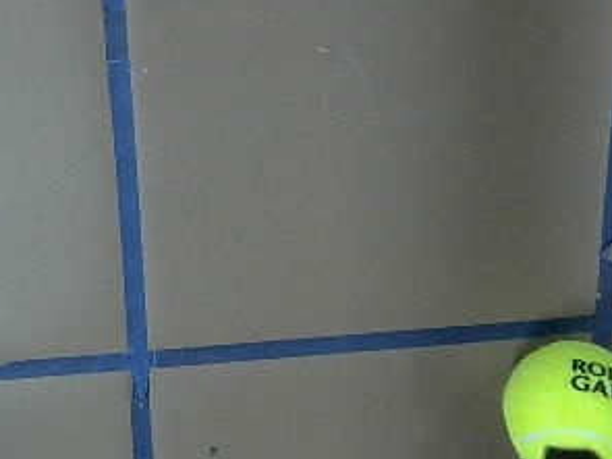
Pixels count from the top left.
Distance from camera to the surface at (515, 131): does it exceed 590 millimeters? no
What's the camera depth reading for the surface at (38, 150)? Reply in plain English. Measured from the camera, the surface at (38, 150) is 431 millimeters away.
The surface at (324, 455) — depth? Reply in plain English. The depth at the surface at (324, 455) is 525 millimeters.
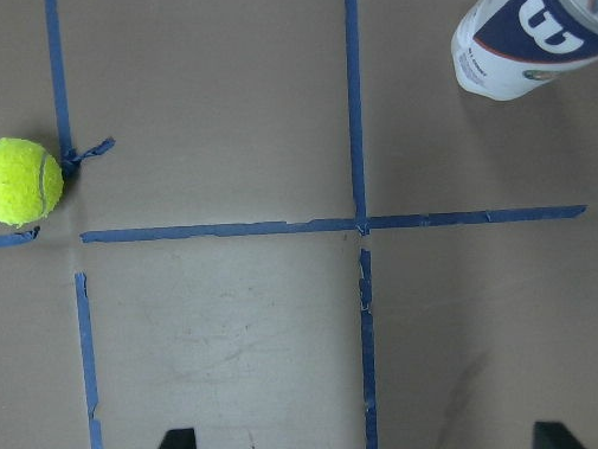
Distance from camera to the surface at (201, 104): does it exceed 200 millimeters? yes
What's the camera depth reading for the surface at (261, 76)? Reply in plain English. Measured from the camera, the surface at (261, 76) is 448 millimeters away.
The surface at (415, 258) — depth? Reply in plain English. The depth at the surface at (415, 258) is 455 millimeters.
